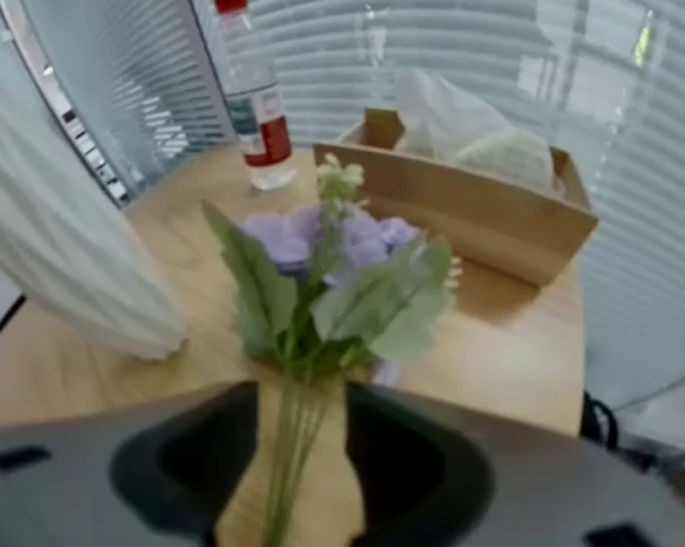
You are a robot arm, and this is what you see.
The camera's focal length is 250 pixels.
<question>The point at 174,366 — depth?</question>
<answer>163 millimetres.</answer>
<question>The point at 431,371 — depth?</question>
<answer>163 millimetres.</answer>
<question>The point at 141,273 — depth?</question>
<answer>126 millimetres.</answer>
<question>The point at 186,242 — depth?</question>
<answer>253 millimetres.</answer>
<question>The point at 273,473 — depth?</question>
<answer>123 millimetres.</answer>
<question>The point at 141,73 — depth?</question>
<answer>385 millimetres.</answer>
